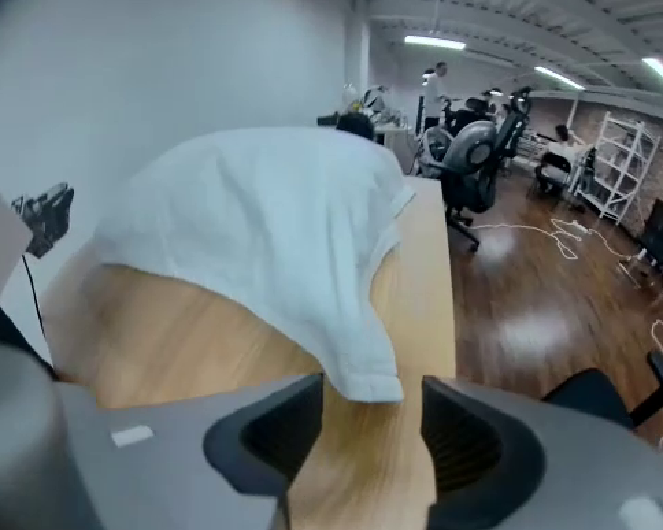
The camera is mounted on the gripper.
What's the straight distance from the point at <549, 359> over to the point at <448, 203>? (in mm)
Best guess: 1224 mm.

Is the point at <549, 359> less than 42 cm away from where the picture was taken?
No

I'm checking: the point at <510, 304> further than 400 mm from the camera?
Yes

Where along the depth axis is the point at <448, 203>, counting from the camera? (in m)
The point at <448, 203> sits about 1.239 m away.

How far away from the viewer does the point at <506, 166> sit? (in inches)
I'd say 124.4 in.

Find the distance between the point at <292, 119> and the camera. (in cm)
The depth is 219.2 cm.

